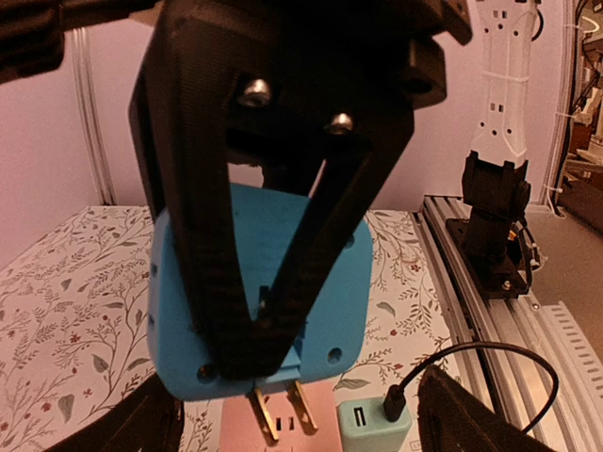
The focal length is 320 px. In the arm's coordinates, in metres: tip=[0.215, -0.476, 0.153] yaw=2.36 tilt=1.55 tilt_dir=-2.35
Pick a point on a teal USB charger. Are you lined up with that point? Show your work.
Teal USB charger: at (365, 427)
Going straight down, the gripper lands at: (299, 387)
Error right in the picture ≈ 0.033 m
Error up in the picture ≈ 0.021 m, after correcting for the viewing angle (in raw pixels, the point is below the landing spot)
Picture right, in the arm's axes = (cos(yaw), sin(yaw)) = (cos(2.36), sin(2.36)) = (-0.710, 0.704)
Picture up, in the arm's axes = (-sin(yaw), cos(yaw)) = (-0.704, -0.710)
Move = error right * picture right + error up * picture up = 0.033 * (-0.710, 0.704) + 0.021 * (-0.704, -0.710) = (-0.038, 0.008) m
Target = tip + move = (0.215, -0.476) + (-0.038, 0.008) = (0.177, -0.468) m
Length of the move = sqrt((-0.038)^2 + 0.008^2) = 0.039 m
Lined up (within 0.02 m)? 0.039 >= 0.02, so no
